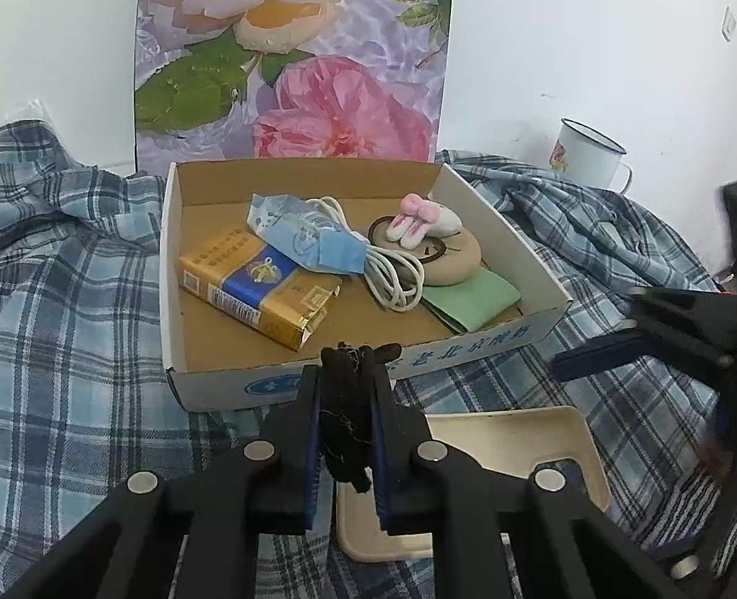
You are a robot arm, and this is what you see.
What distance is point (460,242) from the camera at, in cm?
26.8 cm
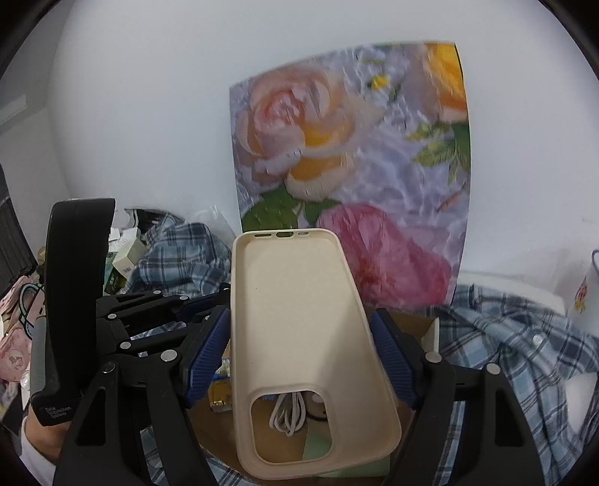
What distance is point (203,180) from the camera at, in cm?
40.2 cm
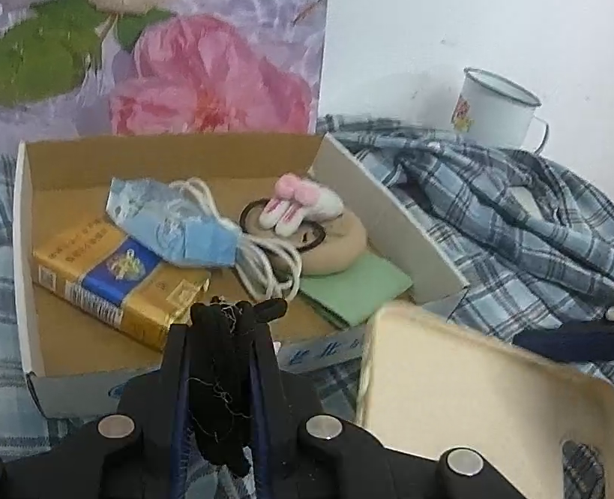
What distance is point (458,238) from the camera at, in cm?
36.9 cm
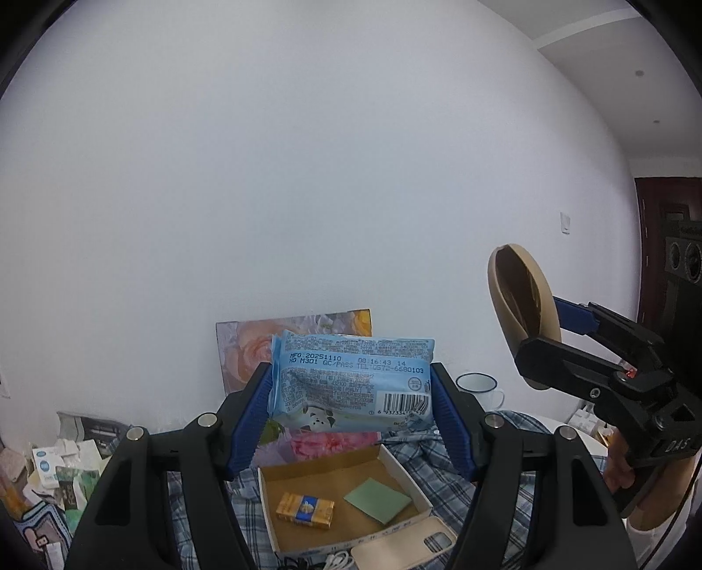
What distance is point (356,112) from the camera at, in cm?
50.2 cm
